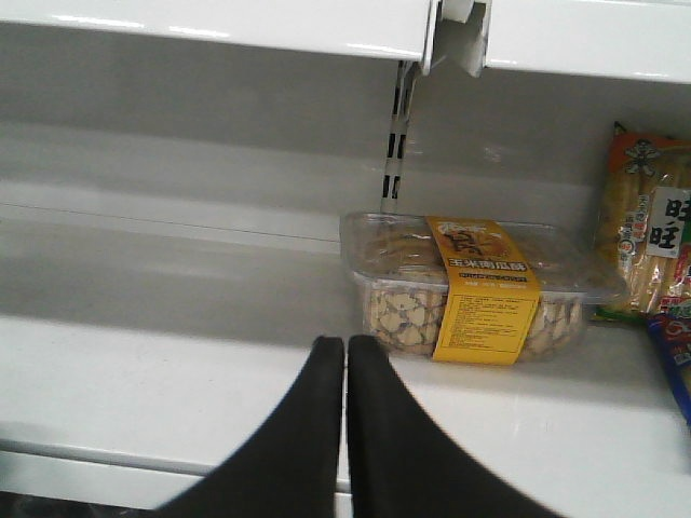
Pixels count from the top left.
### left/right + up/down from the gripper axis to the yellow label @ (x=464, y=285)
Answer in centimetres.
Right: 9.9cm, down: 11.4cm

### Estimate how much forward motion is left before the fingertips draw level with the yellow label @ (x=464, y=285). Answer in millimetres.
Around 283mm

